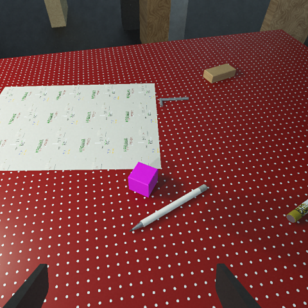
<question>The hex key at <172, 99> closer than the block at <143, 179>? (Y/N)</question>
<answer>N.</answer>
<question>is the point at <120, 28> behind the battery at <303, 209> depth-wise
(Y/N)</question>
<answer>Y.</answer>
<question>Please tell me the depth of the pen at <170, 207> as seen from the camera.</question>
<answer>27.2 cm.</answer>
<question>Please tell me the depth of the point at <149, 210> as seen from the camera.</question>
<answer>27.6 cm.</answer>
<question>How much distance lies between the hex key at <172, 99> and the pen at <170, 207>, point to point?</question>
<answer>21.5 cm.</answer>
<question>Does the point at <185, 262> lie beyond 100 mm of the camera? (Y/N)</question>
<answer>Y.</answer>
